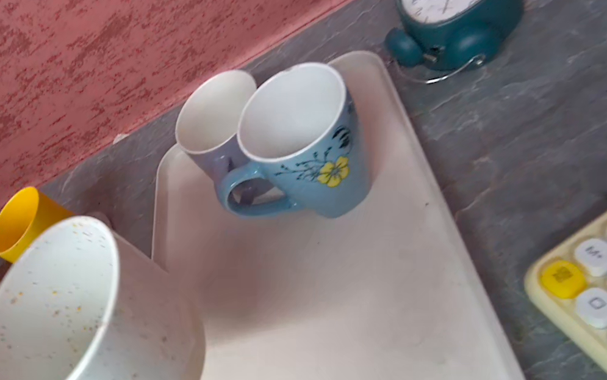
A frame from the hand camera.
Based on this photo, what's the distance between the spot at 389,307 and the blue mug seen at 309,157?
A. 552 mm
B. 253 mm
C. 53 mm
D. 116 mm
D

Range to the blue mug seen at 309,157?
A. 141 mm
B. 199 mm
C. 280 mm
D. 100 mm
C

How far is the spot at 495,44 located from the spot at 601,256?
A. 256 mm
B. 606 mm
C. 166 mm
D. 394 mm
C

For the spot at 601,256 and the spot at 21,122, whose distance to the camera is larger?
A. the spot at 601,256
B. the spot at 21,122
B

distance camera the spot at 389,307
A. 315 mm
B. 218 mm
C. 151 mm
A

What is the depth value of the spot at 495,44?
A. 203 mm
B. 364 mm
B

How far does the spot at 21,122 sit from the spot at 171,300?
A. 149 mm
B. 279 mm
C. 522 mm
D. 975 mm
C

